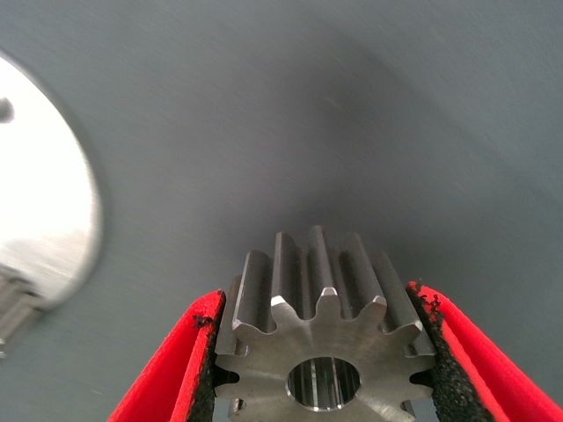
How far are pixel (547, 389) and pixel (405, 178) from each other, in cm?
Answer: Approx. 19.3 cm
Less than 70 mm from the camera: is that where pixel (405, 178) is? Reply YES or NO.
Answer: NO
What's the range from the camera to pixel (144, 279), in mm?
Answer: Approx. 165 mm
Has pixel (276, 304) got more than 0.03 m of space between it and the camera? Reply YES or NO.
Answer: YES
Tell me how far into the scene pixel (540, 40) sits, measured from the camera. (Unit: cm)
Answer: Approx. 15.4 cm
